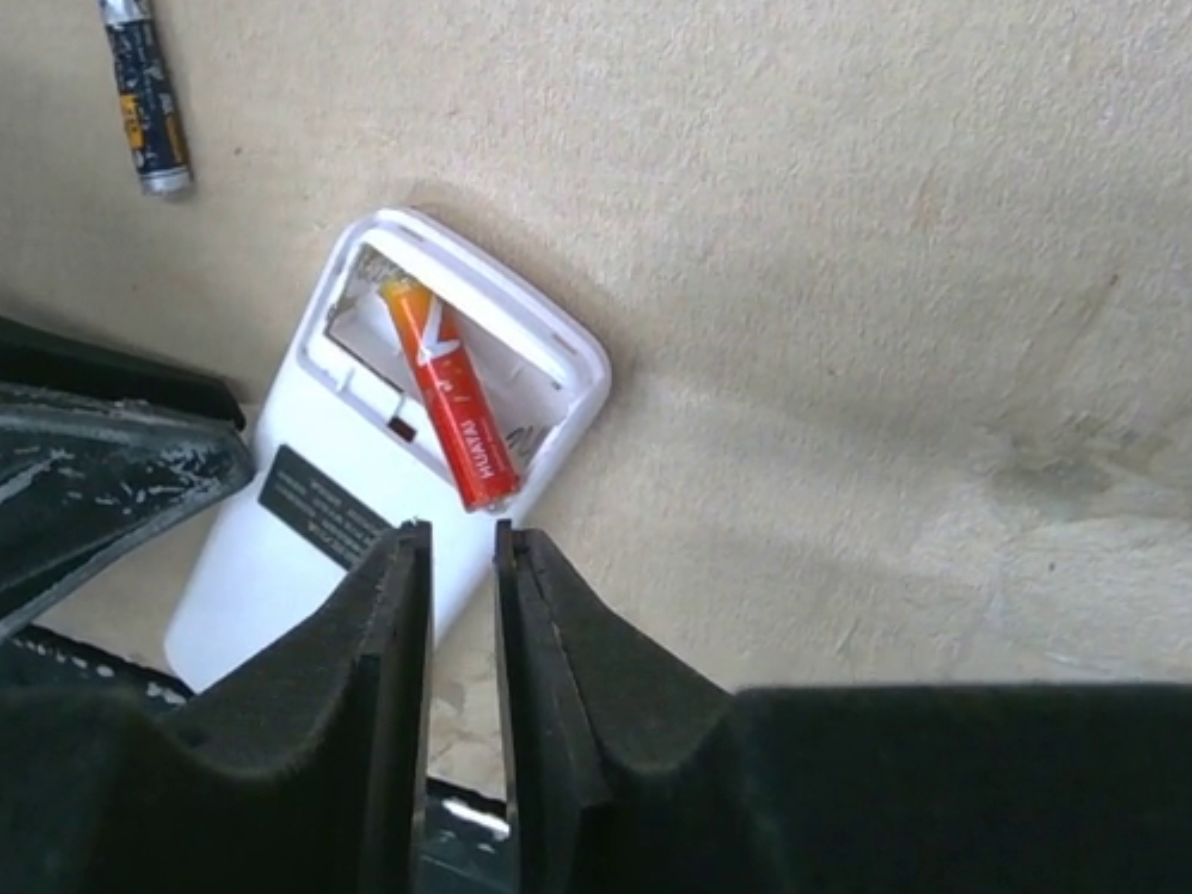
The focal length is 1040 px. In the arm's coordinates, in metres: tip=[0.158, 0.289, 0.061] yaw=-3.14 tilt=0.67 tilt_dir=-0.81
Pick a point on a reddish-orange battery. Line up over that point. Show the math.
Reddish-orange battery: pixel (440, 362)
Where the gripper would land: (562, 459)
Gap right in the picture ≈ -0.021 m
Gap up in the picture ≈ 0.015 m
Picture right, in the arm's axes = (cos(yaw), sin(yaw)) = (cos(-3.14), sin(-3.14)) = (-1.000, -0.002)
Picture up, in the arm's axes = (-sin(yaw), cos(yaw)) = (0.002, -1.000)
Move = gap right × picture right + gap up × picture up = -0.021 × (-1.000, -0.002) + 0.015 × (0.002, -1.000) = (0.021, -0.015) m
Goal = tip + move = (0.158, 0.289) + (0.021, -0.015) = (0.179, 0.274) m
Length of the move = √(0.021² + (-0.015)²) = 0.026 m
Lined up before moving (within 0.02 m)? 0.026 ≥ 0.02, so no
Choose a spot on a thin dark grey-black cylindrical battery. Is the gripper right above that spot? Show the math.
Thin dark grey-black cylindrical battery: pixel (151, 123)
Where the gripper would land: (562, 459)
Gap right in the picture ≈ -0.090 m
Gap up in the picture ≈ 0.050 m
Picture right, in the arm's axes = (cos(yaw), sin(yaw)) = (cos(-3.14), sin(-3.14)) = (-1.000, -0.002)
Picture up, in the arm's axes = (-sin(yaw), cos(yaw)) = (0.002, -1.000)
Move = gap right × picture right + gap up × picture up = -0.090 × (-1.000, -0.002) + 0.050 × (0.002, -1.000) = (0.090, -0.050) m
Goal = tip + move = (0.158, 0.289) + (0.090, -0.050) = (0.248, 0.239) m
Length of the move = √(0.090² + (-0.050)²) = 0.103 m
Lined up (within 0.02 m)? 0.103 ≥ 0.02, so no
